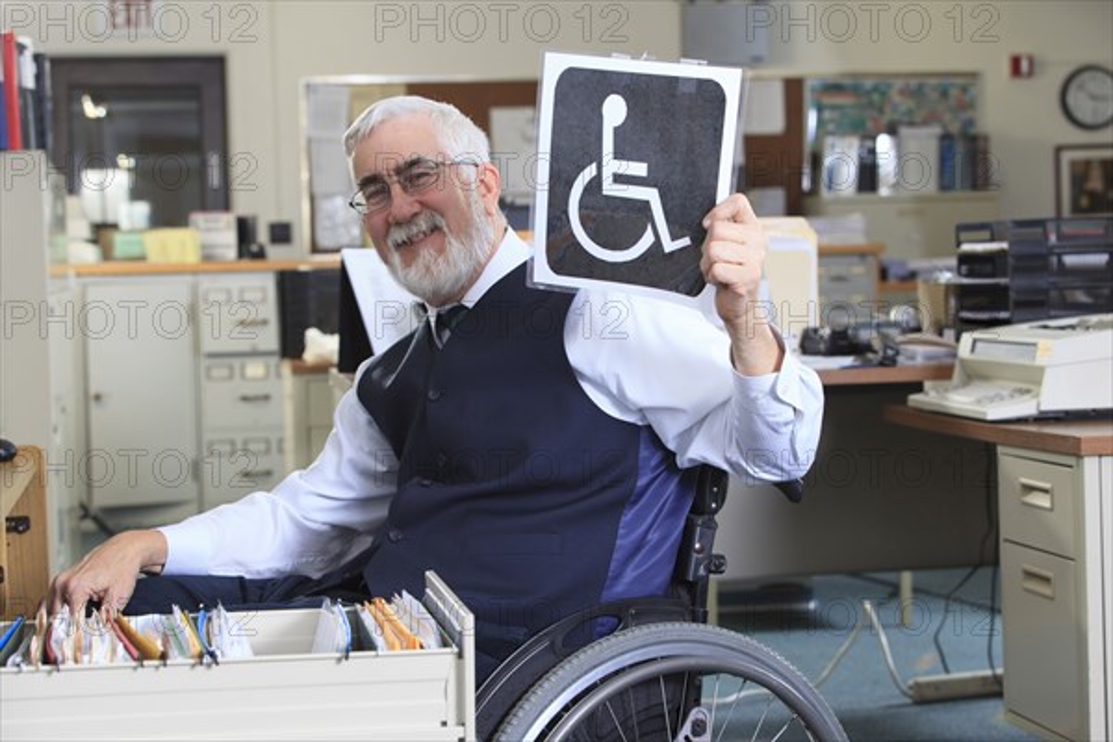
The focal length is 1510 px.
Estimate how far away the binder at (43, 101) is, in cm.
418.4
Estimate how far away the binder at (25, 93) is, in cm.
394.7
